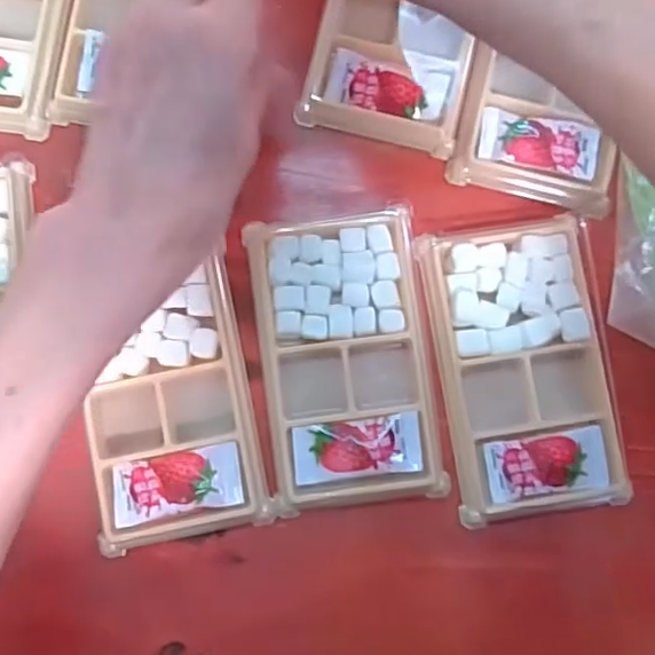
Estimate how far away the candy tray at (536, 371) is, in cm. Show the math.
Endpoints: (498, 227), (546, 511)
Physical size ≈ 13.5 cm
Apparent size = sqrt((546 - 498)^2 + (511 - 227)^2) = 288 px
Focal length ≈ 650 px
Distance from the camera = focal length * physical size / apparent size = 650 * 13.5 / 288 = 30.5 cm
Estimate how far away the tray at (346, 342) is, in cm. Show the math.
Endpoints: (326, 219), (365, 501)
Physical size ≈ 13.3 cm
Apparent size = sqrt((365 - 326)^2 + (501 - 219)^2) = 285 px
Distance from the camera = focal length * physical size / apparent size = 650 * 13.3 / 285 = 30.3 cm
